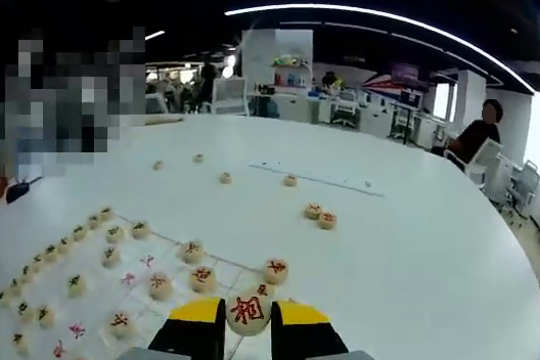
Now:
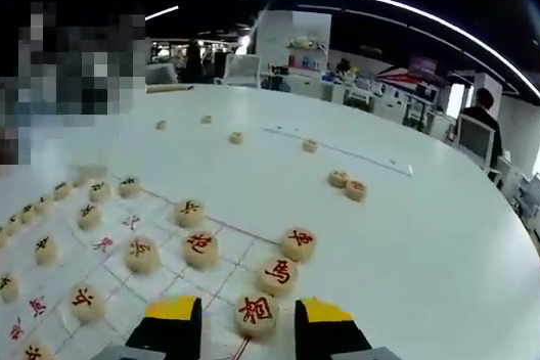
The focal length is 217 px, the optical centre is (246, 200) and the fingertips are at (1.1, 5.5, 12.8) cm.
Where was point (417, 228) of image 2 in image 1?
[384, 248]
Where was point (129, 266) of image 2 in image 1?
[151, 295]
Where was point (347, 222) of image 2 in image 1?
[319, 249]
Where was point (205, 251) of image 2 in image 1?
[206, 280]
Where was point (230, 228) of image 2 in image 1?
[224, 261]
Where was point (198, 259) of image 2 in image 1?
[202, 287]
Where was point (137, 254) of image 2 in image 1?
[157, 285]
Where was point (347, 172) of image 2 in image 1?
[321, 205]
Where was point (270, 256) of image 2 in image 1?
[254, 281]
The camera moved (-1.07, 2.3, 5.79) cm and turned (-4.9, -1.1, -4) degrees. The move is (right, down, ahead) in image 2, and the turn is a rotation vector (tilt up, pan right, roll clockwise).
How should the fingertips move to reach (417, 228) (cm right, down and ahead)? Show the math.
Match in image 1: (384, 248)
Lens distortion: too large to triangulate
Depth ≈ 18.8 cm
Right of the camera ≈ 19.4 cm
Down from the camera ≈ 3.2 cm
Offset = (right, down, depth) − fingertips = (19.4, 3.2, 18.8) − (1.1, 5.5, 12.8) = (18.3, -2.3, 6.0) cm
Would closing now pinch that exact spot? no
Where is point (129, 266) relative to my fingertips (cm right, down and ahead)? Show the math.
Match in image 1: (151, 295)
Lens distortion: too large to triangulate
Depth ≈ 14.0 cm
Right of the camera ≈ -8.8 cm
Down from the camera ≈ 5.0 cm
Offset = (right, down, depth) − fingertips = (-8.8, 5.0, 14.0) − (1.1, 5.5, 12.8) = (-9.9, -0.5, 1.2) cm
Would closing now pinch that exact spot? no
